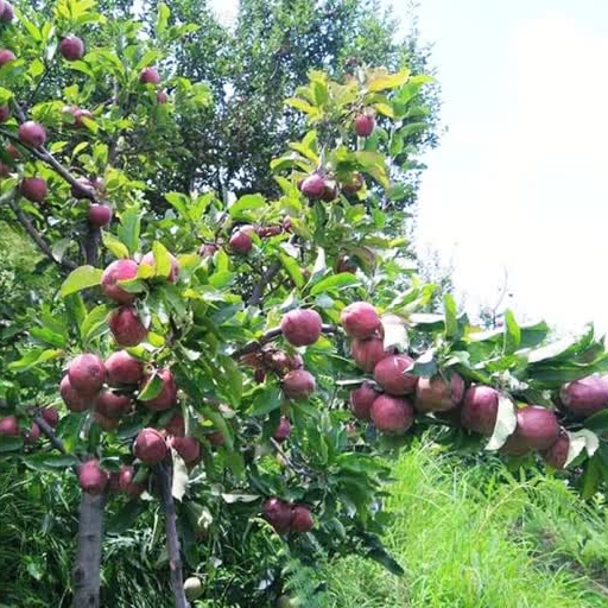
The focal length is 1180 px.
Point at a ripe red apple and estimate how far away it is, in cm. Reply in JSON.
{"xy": [532, 431], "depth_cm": 148.3}
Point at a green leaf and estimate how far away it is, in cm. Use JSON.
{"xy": [502, 424], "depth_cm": 145.0}
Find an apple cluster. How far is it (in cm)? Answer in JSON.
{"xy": [460, 397], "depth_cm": 152.0}
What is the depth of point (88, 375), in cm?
165.0
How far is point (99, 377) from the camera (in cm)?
165.9
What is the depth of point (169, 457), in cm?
187.7
